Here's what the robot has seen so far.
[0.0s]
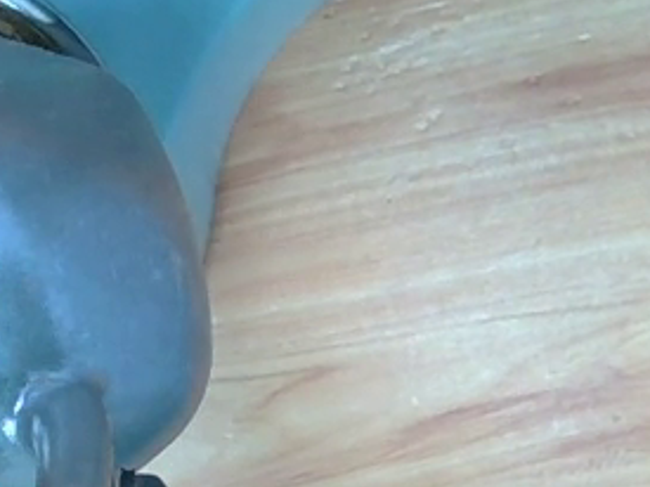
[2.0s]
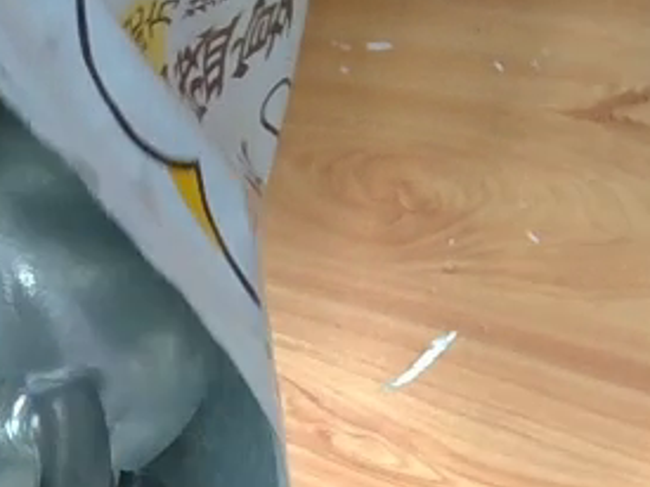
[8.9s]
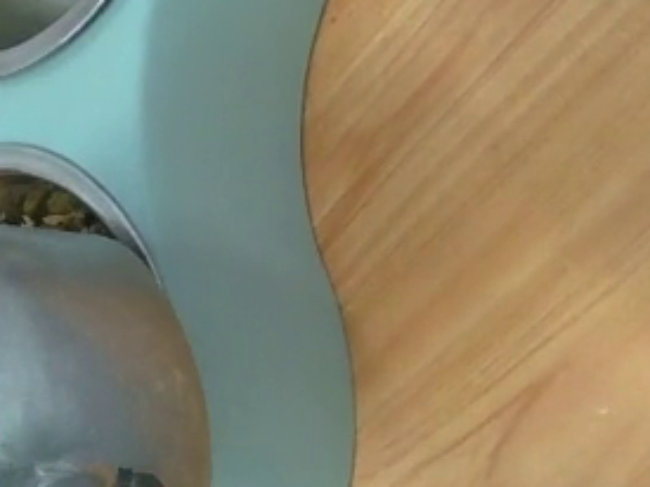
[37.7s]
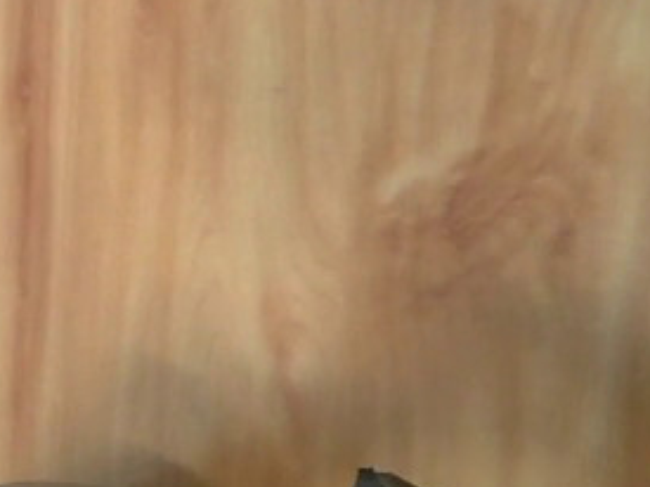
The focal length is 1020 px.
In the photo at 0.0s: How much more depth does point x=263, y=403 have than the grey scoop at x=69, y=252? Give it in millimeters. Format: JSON {"answer_mm": 175}
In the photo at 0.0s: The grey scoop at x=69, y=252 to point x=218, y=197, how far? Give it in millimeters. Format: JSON {"answer_mm": 165}
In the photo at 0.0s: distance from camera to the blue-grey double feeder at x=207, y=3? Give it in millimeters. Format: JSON {"answer_mm": 257}
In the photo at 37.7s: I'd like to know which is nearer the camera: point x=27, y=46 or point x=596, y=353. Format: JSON {"answer": "point x=596, y=353"}
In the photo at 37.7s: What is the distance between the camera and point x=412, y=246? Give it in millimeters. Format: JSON {"answer_mm": 187}
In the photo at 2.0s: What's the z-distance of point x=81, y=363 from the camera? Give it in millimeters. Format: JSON {"answer_mm": 158}
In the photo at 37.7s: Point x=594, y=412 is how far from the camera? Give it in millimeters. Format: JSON {"answer_mm": 166}
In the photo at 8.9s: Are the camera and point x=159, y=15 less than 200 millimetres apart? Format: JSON {"answer": false}
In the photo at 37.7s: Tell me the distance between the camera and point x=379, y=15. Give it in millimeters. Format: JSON {"answer_mm": 188}
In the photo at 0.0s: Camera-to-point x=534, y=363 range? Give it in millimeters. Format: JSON {"answer_mm": 325}
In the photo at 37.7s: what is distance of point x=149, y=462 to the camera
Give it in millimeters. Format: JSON {"answer_mm": 244}
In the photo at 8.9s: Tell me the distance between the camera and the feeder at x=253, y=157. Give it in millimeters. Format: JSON {"answer_mm": 262}
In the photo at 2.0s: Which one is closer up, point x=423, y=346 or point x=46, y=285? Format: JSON {"answer": "point x=46, y=285"}
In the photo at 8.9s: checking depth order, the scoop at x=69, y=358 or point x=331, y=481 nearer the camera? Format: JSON {"answer": "scoop at x=69, y=358"}
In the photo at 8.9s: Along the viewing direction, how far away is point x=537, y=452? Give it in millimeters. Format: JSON {"answer_mm": 241}
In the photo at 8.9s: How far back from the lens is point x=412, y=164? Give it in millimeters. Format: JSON {"answer_mm": 262}
